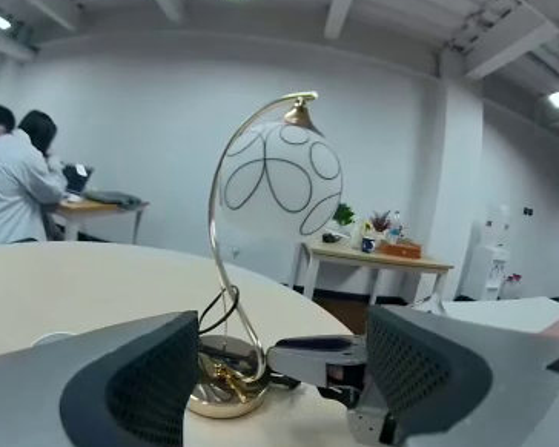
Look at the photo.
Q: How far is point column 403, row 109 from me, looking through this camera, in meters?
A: The camera is 2.188 m from point column 403, row 109.
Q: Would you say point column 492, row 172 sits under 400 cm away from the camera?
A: Yep.
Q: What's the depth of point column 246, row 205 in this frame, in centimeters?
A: About 20.5 cm.
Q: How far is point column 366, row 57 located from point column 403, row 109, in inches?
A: I'd say 27.8 in.
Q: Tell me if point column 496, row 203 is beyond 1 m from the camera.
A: Yep.
